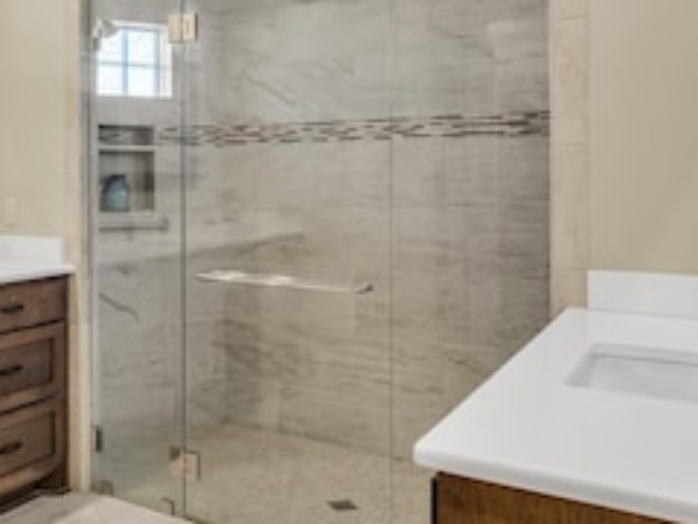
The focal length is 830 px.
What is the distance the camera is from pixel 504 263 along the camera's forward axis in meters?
3.47

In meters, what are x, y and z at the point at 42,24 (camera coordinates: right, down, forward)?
(-1.29, -1.01, 3.29)

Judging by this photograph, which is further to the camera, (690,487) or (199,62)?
(199,62)

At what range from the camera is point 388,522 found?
10.4ft

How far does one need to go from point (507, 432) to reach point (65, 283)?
2325 mm

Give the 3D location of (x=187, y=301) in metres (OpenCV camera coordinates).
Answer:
(-0.71, 0.17, 3.60)

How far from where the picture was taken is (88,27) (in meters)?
3.26

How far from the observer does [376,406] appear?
376 cm

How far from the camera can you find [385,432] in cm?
369

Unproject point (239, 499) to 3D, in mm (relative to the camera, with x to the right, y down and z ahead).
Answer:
(-444, 914, 3325)

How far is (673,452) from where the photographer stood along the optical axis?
4.49ft

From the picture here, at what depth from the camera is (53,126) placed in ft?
10.8

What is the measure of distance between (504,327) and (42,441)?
185cm

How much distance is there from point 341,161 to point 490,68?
662mm

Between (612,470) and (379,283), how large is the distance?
233 centimetres

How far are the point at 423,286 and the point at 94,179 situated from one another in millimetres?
1413

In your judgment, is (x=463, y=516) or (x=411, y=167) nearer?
(x=463, y=516)

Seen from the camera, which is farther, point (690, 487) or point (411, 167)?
point (411, 167)

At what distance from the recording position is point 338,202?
357cm

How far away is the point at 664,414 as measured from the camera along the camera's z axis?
1563 millimetres

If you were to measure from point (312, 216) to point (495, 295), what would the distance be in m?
0.77
